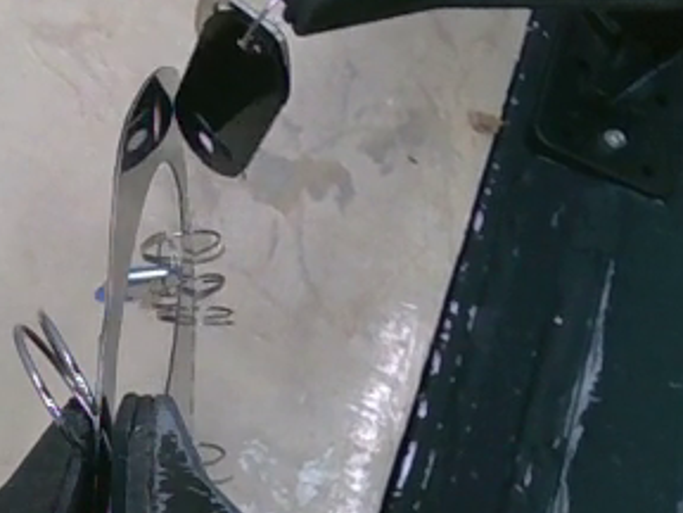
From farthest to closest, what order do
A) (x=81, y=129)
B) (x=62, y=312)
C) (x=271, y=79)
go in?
(x=81, y=129) > (x=62, y=312) > (x=271, y=79)

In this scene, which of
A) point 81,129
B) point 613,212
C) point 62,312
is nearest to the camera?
point 62,312

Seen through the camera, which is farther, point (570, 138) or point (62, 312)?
point (570, 138)

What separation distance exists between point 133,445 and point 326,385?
28.5 cm

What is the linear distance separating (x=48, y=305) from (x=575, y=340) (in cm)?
21.8

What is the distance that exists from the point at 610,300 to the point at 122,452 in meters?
0.36

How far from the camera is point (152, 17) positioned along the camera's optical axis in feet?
1.44

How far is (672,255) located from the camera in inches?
18.73

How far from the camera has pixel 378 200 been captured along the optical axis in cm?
44.3

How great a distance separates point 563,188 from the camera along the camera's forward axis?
1.556ft

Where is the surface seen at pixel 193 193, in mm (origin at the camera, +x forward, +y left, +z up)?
(414, 62, 26)

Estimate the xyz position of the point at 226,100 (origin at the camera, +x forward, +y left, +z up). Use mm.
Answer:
(184, 21, 28)

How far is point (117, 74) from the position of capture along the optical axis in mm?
422

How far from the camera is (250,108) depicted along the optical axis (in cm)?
18.5

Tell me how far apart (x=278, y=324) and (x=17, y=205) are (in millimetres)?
113

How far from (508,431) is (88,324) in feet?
0.56

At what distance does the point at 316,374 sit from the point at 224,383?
0.124 ft

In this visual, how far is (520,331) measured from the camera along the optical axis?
0.44 meters

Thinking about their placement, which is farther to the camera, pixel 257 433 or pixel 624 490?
pixel 624 490

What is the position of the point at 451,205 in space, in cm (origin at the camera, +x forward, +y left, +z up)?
(45.5, -4.5, 2.2)

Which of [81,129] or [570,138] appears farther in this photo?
[570,138]

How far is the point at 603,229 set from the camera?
471mm

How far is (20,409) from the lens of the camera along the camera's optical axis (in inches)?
14.11
